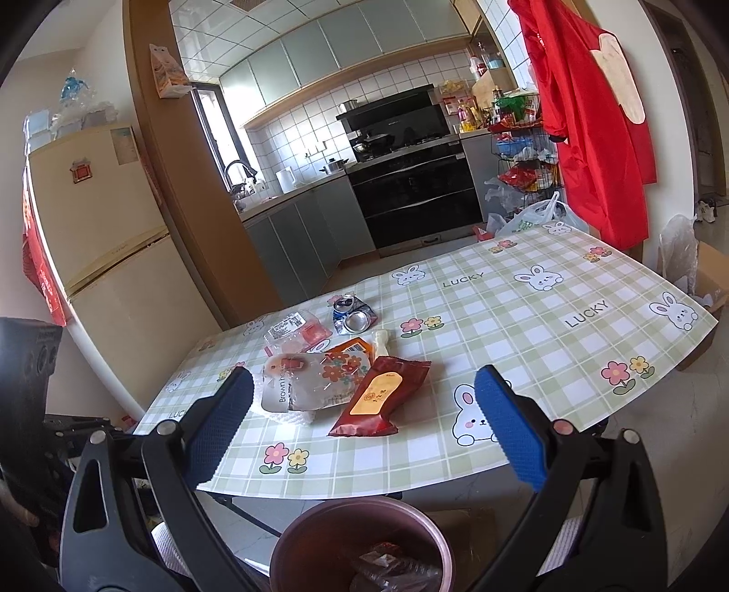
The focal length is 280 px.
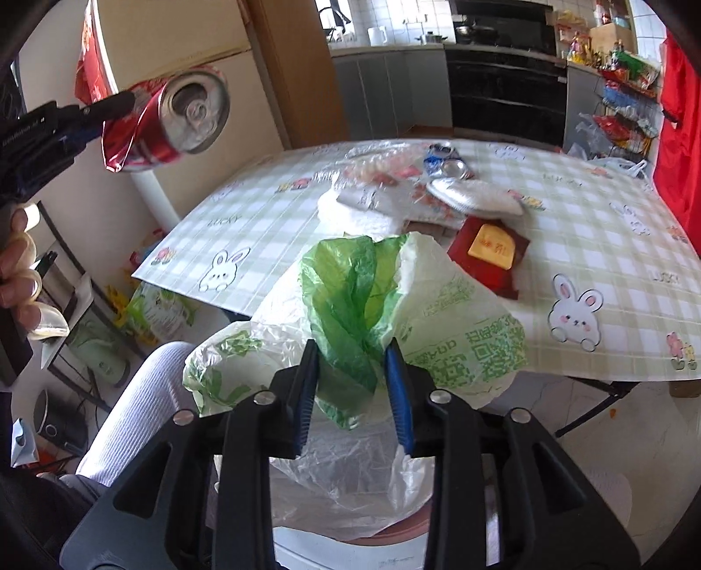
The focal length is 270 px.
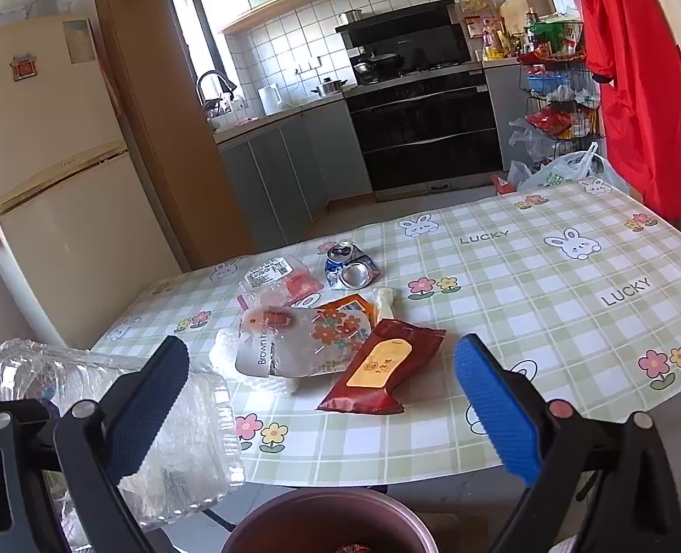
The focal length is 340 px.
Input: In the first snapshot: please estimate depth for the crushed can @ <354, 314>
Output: 571 mm.
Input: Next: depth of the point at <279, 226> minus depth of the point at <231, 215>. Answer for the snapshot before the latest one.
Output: -81 mm.
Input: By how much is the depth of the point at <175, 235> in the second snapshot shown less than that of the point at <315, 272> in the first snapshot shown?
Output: 1413 mm.
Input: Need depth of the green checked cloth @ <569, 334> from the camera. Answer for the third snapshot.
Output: 328 mm.
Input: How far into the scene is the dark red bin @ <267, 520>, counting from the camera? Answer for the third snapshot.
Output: 356 mm.
